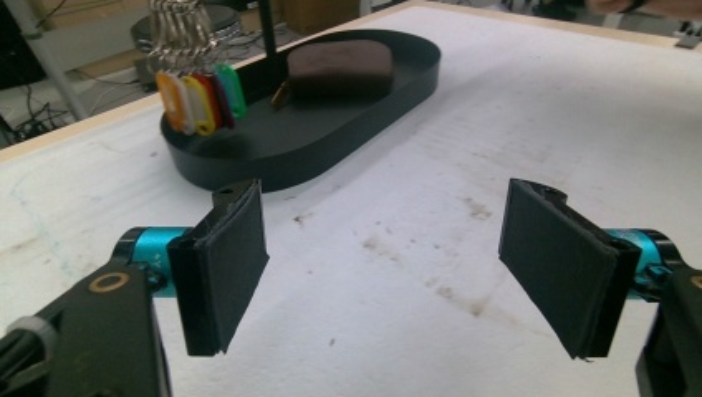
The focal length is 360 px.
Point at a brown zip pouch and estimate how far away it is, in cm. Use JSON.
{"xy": [341, 65], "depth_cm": 35.5}
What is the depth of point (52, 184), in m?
0.274
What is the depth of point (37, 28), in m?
1.297
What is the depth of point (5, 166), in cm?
29.5
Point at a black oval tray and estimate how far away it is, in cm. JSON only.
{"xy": [348, 124], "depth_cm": 27.0}
